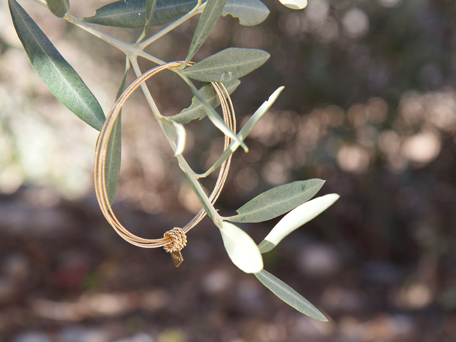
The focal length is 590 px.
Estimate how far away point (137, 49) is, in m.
0.19
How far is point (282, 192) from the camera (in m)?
0.19
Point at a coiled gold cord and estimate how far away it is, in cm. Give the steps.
Position in the image: (98, 173)
Opposite edges: (140, 246), (177, 61)
Size in the image = √((177 - 140)² + (246 - 61)²) = 189 px
Actual size ≈ 6.6 cm
Distance = focal length · actual size / size in the image = 590 · 6.6 / 189 = 20.6 cm
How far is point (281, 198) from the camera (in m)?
0.19
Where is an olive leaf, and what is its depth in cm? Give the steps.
Position in the image: (115, 148)
Opposite edges: (110, 203), (127, 60)
Size in the image = √((127 - 110)² + (203 - 60)²) = 144 px
Actual size ≈ 5.0 cm
Distance = focal length · actual size / size in the image = 590 · 5.0 / 144 = 20.5 cm
